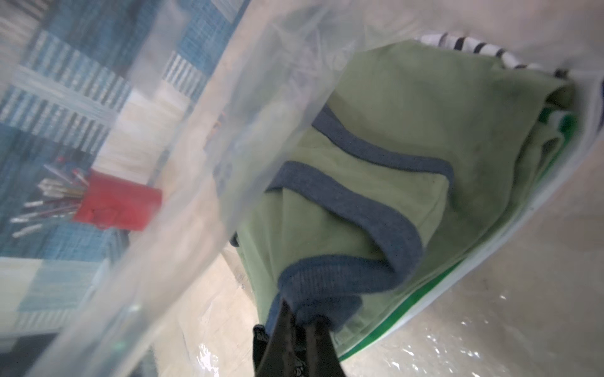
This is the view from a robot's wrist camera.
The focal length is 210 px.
* **which farther pixel (211, 12) or pixel (74, 145):** pixel (211, 12)
* **pixel (111, 72) observed depth (cm):** 43.9
* **estimated depth of pixel (208, 273) (cm):** 28.9
* **sensor-to-pixel (199, 79) distance (cm):** 54.5
